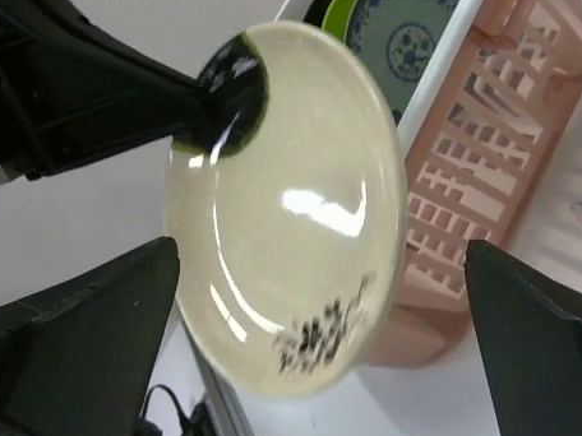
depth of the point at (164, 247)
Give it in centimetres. Around 14.4 cm.
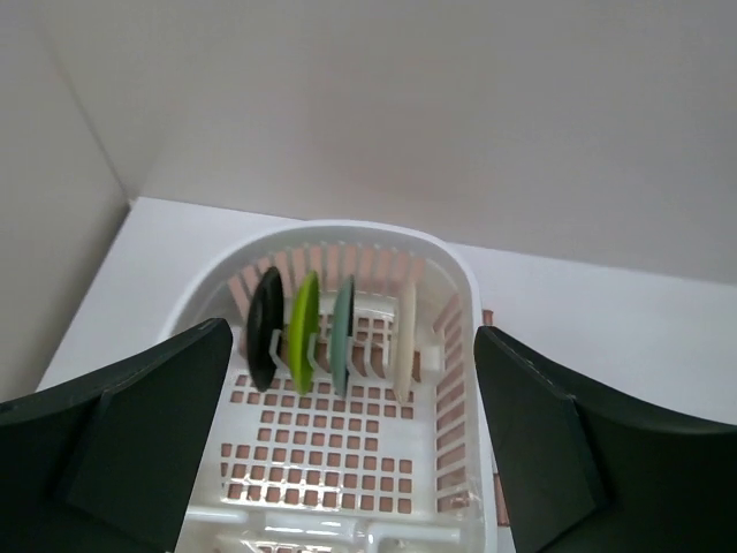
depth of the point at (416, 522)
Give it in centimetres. Around 50.6 cm.
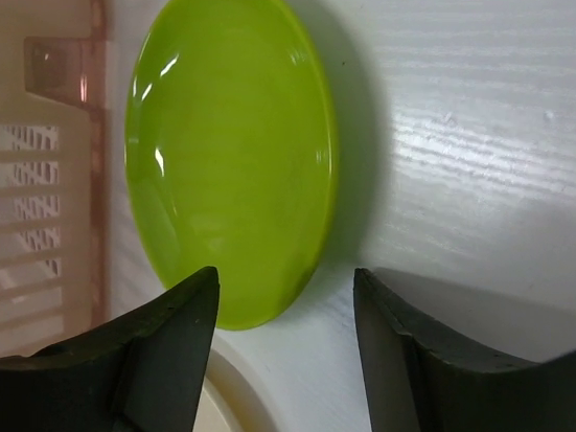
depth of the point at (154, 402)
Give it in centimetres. Around 8.4 cm.
